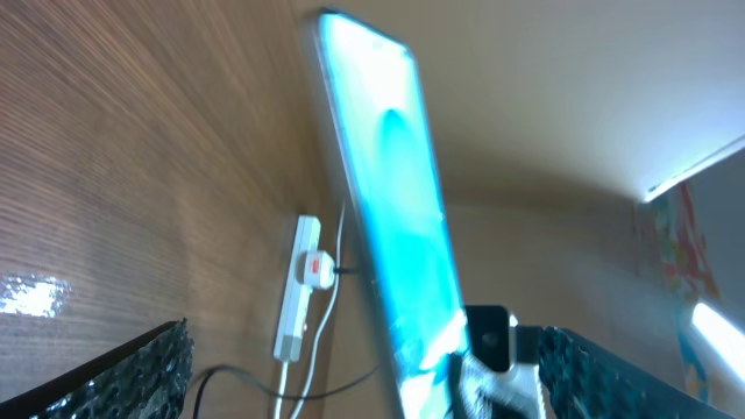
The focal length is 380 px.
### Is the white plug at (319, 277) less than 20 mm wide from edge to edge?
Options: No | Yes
No

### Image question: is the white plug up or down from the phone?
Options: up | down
down

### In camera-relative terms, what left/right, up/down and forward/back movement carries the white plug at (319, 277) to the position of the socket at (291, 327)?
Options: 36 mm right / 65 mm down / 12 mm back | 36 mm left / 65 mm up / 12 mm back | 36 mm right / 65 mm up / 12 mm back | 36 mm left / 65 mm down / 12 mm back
36 mm left / 65 mm down / 12 mm back

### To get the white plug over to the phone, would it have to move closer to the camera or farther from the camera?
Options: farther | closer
closer

